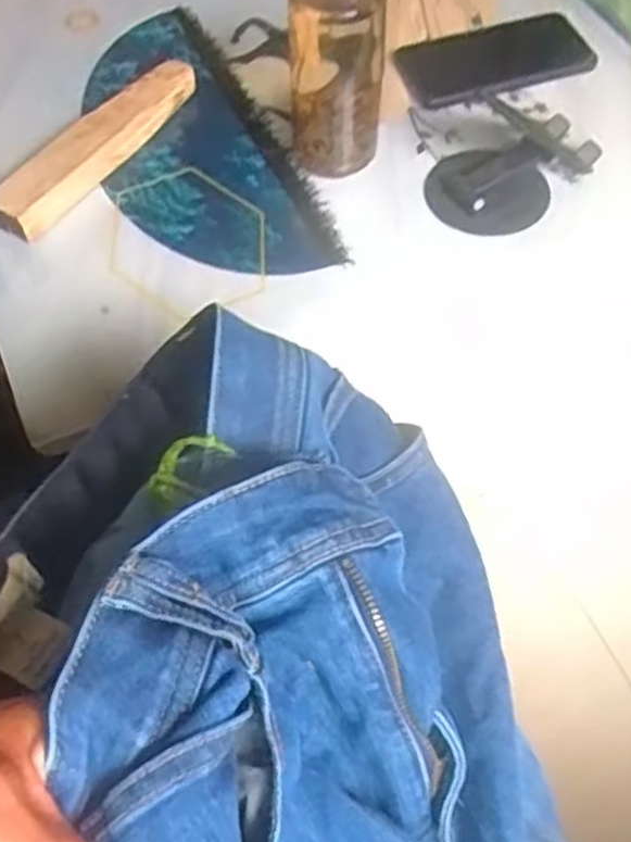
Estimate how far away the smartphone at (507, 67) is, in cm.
75.4
